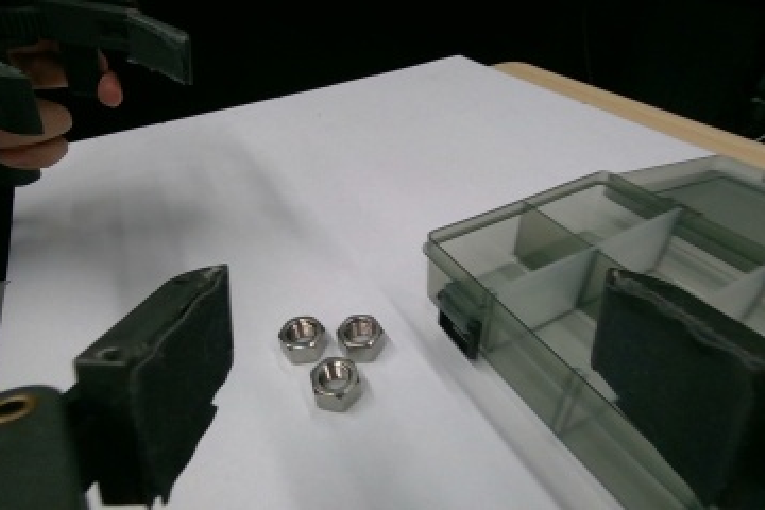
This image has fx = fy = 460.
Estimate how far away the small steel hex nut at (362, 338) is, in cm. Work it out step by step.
Actual size ≈ 2.4 cm
Endpoints: (344, 320), (377, 353)
Apparent size = √((377 - 344)² + (353 - 320)²) = 47 px
Depth = focal length · actual size / apparent size = 460 · 2.4 / 47 = 23.5 cm
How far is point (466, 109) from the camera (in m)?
0.450
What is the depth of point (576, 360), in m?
0.215
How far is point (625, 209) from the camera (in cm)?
26.5
